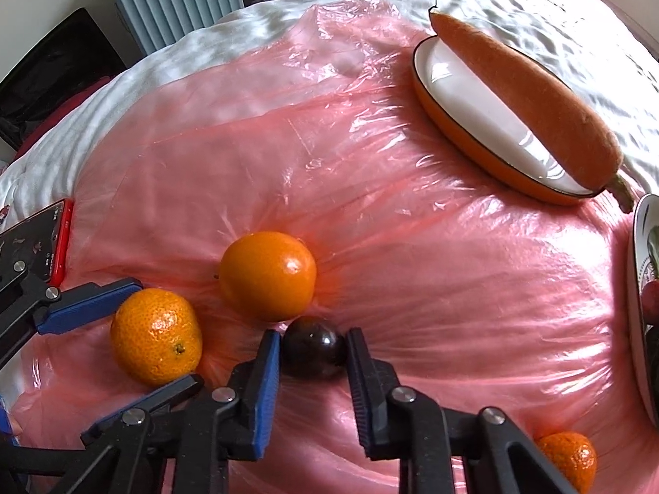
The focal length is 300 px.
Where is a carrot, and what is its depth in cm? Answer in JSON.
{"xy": [523, 92], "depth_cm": 13.5}
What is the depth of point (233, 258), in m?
0.115
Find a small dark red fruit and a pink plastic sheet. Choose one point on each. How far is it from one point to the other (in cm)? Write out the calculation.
Small dark red fruit: pixel (314, 345), depth ≈ 11.0 cm
Pink plastic sheet: pixel (491, 294), depth ≈ 11.6 cm
Offset in the image plane ≈ 8.0 cm
Depth offset = 11.6 − 11.0 = 0.6 cm
Distance = √(offset in the image plane² + depth offset²) = √(8.0² + 0.6²) = 8.0 cm
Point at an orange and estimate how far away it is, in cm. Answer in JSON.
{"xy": [154, 332], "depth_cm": 10.4}
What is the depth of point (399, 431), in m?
0.067
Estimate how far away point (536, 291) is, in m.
0.113
